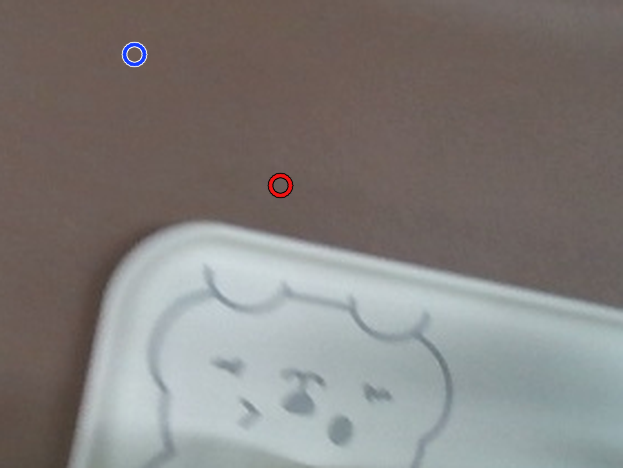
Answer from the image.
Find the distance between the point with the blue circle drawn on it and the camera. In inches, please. Somewhere near 11.2 inches.
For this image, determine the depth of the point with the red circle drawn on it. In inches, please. It's about 11.6 inches away.
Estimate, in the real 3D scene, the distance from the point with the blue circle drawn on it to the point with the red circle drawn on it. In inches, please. Around 2.6 inches, point to point.
